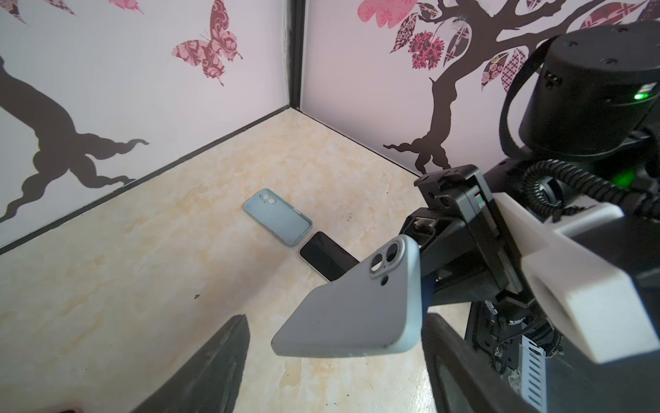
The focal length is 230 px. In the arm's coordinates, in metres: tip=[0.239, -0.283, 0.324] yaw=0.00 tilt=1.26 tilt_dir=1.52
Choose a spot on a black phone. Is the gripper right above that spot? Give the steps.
Black phone: at (327, 255)
Spot straight below the gripper: (302, 410)
Gap right in the picture ~ 0.031 m
Gap up in the picture ~ 0.220 m
Picture right, in the arm's axes = (cos(yaw), sin(yaw)) = (cos(0.00), sin(0.00)) = (1.000, 0.000)
Picture up, in the arm's axes = (-sin(yaw), cos(yaw)) = (0.000, 1.000)
Move = gap right * picture right + gap up * picture up = 0.031 * (1.000, 0.000) + 0.220 * (0.000, 1.000) = (0.031, 0.220) m
New position = tip + move = (0.239, -0.283) + (0.031, 0.220) = (0.270, -0.063) m
Distance to move = sqrt(0.031**2 + 0.220**2) = 0.222 m
Lined up (within 0.02 m)? 0.222 >= 0.02, so no
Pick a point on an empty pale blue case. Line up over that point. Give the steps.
Empty pale blue case: at (277, 217)
Spot straight below the gripper: (302, 410)
Gap right in the picture ~ -0.080 m
Gap up in the picture ~ 0.304 m
Picture right, in the arm's axes = (cos(yaw), sin(yaw)) = (cos(0.00), sin(0.00)) = (1.000, 0.000)
Picture up, in the arm's axes = (-sin(yaw), cos(yaw)) = (0.000, 1.000)
Move = gap right * picture right + gap up * picture up = -0.080 * (1.000, 0.000) + 0.304 * (0.000, 1.000) = (-0.080, 0.304) m
New position = tip + move = (0.239, -0.283) + (-0.080, 0.304) = (0.159, 0.021) m
Distance to move = sqrt((-0.080)**2 + 0.304**2) = 0.314 m
Lined up before the move (within 0.02 m)? 0.314 >= 0.02, so no
